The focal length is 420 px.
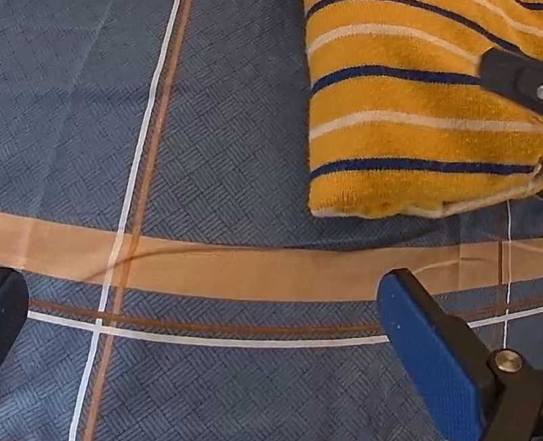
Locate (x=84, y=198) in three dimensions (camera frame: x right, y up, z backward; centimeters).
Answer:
(-8.8, 0.9, -18.3)

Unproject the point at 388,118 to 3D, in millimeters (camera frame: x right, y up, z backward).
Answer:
(53, 44, -177)

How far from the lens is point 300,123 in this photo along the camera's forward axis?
0.709ft

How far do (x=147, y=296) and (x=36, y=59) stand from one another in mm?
149

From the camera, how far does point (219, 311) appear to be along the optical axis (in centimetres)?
18.3

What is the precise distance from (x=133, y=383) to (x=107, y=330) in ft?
0.09

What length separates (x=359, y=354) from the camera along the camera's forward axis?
0.623 ft

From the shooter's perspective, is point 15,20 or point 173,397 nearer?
point 173,397

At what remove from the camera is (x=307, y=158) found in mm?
213

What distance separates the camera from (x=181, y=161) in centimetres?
19.6

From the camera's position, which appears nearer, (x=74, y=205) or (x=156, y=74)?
(x=74, y=205)

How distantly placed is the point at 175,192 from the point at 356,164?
8.4 cm

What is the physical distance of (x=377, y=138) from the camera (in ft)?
0.58

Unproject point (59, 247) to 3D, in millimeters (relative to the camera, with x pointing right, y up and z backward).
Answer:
(-96, -15, -174)

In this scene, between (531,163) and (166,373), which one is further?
(531,163)

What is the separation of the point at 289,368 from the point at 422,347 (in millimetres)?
102

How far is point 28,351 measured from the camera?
0.520ft

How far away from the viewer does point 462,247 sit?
0.22 meters

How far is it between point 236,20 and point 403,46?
103 mm

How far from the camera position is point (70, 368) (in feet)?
0.53
